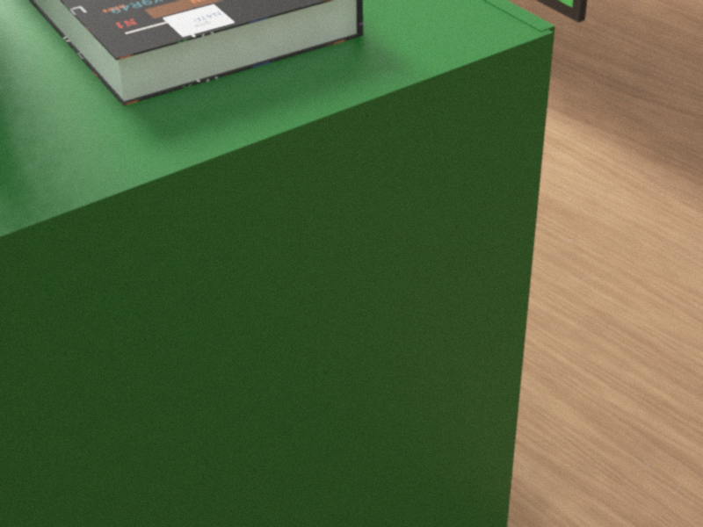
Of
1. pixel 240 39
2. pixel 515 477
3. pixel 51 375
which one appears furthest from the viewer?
pixel 515 477

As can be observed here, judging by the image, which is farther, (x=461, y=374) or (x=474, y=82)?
(x=461, y=374)

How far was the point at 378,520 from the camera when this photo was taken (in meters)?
0.679

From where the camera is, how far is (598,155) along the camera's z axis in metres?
1.154

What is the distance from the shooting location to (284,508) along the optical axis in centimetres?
62.2

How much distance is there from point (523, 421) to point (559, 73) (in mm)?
523

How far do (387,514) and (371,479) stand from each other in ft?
0.123

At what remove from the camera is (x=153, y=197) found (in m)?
0.470

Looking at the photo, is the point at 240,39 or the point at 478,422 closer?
the point at 240,39

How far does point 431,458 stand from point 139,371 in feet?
0.735

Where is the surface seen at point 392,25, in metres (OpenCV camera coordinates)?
(0.019, -0.111, 0.565)

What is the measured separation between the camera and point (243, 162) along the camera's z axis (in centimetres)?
48.8

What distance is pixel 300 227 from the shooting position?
1.724ft

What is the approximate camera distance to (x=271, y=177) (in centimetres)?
50.1

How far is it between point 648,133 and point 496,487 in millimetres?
558

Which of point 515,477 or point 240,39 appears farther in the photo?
point 515,477

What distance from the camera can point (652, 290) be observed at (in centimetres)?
99.3

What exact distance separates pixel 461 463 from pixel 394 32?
267 mm

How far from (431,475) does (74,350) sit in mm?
269

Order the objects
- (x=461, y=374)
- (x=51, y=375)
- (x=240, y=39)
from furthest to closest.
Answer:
(x=461, y=374), (x=240, y=39), (x=51, y=375)

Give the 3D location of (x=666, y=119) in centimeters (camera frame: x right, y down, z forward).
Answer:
(31.4, -14.3, 120.4)

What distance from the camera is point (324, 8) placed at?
540 millimetres

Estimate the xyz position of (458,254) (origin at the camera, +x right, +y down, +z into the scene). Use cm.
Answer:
(5.3, -0.5, 59.9)
